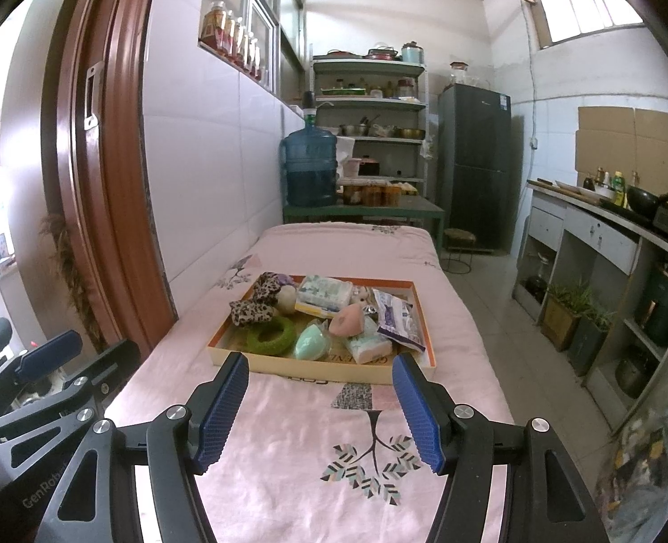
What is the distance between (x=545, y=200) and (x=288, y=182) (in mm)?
1410

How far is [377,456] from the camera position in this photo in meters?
0.23

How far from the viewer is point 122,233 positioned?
1.029 ft

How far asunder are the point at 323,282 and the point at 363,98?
2.18m

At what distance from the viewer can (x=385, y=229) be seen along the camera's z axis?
2.931 feet

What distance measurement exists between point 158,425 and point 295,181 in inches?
54.76

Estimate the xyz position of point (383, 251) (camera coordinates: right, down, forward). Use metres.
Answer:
(0.134, -0.054, 0.745)

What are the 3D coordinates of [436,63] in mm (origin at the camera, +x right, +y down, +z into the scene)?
(1014, -2040, 1997)

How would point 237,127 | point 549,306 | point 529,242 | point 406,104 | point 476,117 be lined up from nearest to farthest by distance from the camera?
point 237,127 → point 549,306 → point 529,242 → point 476,117 → point 406,104

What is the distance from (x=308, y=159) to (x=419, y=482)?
52.89 inches

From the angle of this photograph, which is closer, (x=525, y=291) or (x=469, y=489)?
(x=469, y=489)

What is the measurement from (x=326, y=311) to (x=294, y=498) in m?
0.26

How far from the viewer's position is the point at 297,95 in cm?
214.6

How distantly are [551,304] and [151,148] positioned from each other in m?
1.67

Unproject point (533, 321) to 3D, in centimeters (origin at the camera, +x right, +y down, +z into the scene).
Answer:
(117.5, 27.6, 129.0)

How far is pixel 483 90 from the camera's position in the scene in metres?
1.66

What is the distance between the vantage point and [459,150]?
6.427 feet

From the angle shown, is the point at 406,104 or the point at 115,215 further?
the point at 406,104

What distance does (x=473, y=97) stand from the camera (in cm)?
172.1

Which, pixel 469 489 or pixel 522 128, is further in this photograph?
pixel 522 128

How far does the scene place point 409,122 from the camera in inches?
89.89

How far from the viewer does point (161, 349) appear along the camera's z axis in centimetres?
36.8

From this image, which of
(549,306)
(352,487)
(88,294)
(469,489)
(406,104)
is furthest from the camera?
(406,104)
